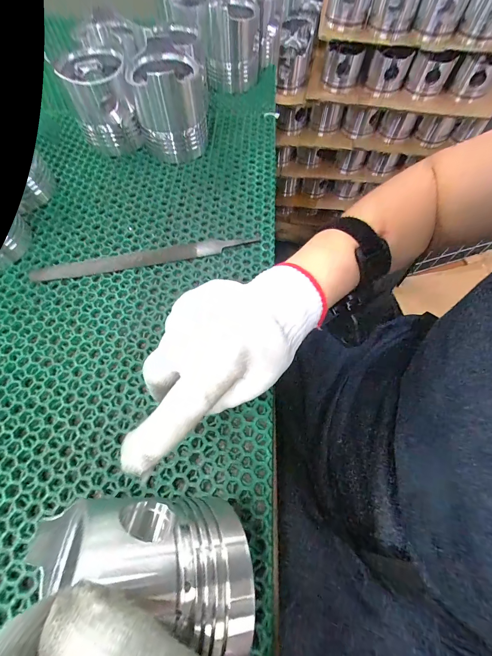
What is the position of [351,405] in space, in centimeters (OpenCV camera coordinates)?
(12.8, 9.4, 34.2)

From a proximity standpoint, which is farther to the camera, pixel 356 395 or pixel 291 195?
pixel 291 195

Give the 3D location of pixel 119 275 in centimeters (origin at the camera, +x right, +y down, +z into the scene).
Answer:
(-13.3, -5.5, 29.8)

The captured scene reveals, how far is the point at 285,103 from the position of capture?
0.693 meters

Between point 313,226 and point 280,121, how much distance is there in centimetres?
36.6

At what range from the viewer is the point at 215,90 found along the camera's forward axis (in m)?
0.444

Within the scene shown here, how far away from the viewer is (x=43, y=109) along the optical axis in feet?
1.368

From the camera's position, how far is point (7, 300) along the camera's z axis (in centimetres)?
28.5

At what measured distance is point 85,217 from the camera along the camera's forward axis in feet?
1.087

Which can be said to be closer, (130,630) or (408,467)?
(130,630)

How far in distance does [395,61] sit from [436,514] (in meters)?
0.846

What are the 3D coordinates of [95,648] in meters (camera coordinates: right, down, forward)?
(-0.048, 0.101, 0.090)

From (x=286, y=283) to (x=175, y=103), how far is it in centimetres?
27.2

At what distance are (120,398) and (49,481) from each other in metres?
0.076

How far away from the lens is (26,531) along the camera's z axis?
20.4 cm

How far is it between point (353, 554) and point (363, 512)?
3.04 inches

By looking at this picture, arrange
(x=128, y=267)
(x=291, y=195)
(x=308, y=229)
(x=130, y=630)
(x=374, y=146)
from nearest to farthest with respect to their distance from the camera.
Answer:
(x=130, y=630), (x=128, y=267), (x=374, y=146), (x=291, y=195), (x=308, y=229)

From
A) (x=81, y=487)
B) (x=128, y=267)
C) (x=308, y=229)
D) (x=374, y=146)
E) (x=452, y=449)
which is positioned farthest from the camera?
(x=308, y=229)

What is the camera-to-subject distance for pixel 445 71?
23.97 inches

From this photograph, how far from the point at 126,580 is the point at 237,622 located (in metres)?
0.061

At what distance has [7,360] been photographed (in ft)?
0.849

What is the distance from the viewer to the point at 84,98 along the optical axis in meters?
0.324

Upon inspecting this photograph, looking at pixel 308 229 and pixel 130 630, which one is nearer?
pixel 130 630
